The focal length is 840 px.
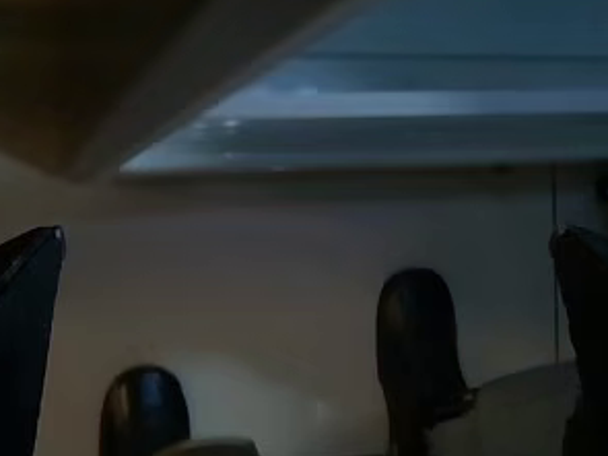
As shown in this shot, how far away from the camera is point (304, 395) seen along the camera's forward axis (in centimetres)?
68.9

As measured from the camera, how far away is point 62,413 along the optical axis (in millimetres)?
633

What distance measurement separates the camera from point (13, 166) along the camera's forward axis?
62.1cm

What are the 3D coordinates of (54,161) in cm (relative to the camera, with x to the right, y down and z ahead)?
(-19.1, -5.0, 63.1)

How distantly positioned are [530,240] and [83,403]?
40.3 centimetres

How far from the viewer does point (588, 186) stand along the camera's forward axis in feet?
2.53

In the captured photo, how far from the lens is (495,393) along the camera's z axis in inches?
22.22

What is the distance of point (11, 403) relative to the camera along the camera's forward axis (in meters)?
0.09

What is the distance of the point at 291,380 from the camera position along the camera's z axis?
686 mm

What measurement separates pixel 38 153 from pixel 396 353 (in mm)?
322

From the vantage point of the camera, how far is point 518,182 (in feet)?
2.45

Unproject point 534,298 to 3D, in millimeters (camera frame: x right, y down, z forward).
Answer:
(201, 61, 753)

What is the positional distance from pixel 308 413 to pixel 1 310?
0.62 meters

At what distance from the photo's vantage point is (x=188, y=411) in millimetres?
646

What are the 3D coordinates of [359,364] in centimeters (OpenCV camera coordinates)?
(4.5, 11.1, 70.3)
